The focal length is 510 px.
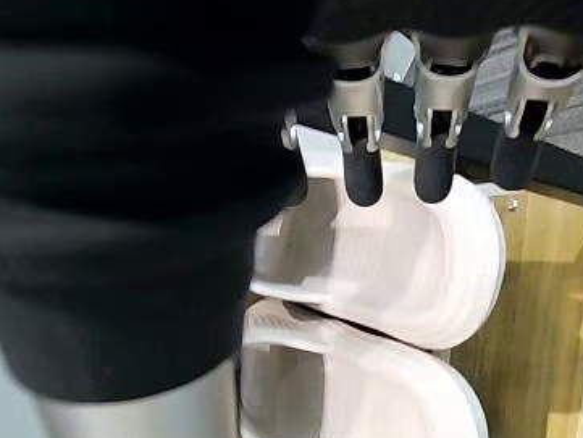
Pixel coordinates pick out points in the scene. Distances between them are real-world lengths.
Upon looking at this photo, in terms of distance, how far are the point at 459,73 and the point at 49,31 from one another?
102mm

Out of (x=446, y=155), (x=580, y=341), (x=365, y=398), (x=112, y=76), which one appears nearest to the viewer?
(x=112, y=76)

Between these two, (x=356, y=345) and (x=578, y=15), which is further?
(x=356, y=345)

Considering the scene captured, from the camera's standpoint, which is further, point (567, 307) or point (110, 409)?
point (567, 307)

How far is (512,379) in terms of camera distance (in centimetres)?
37.7

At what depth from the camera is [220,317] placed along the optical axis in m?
0.059

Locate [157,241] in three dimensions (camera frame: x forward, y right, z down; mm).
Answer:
(50, -13, 2)

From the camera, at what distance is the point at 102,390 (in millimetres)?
55

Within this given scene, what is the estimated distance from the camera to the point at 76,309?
0.166 feet

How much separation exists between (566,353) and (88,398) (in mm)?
378

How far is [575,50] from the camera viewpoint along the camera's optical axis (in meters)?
0.089

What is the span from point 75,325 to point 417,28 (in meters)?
0.059

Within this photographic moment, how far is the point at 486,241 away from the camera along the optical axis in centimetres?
22.1

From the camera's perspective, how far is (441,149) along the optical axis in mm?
158

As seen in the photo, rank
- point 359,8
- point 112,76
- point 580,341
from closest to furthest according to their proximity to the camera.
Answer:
point 112,76, point 359,8, point 580,341

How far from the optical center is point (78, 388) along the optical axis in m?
0.055

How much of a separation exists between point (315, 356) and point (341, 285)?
4.5 centimetres

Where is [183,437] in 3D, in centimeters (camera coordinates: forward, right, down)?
(5.9, -1.3, 2.6)

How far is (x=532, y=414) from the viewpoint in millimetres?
359

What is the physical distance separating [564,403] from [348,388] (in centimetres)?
19.5

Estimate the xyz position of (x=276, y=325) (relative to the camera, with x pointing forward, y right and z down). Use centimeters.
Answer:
(29.8, -0.9, 6.3)

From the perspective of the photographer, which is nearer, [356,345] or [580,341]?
[356,345]
